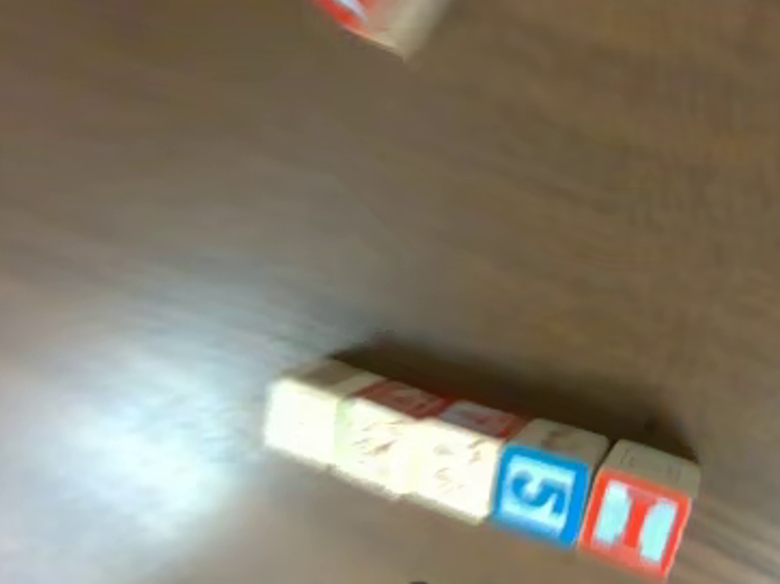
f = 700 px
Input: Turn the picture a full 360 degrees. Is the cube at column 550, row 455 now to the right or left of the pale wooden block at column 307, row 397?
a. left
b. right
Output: b
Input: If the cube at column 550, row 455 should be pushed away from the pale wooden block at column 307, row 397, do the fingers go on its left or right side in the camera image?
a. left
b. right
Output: a
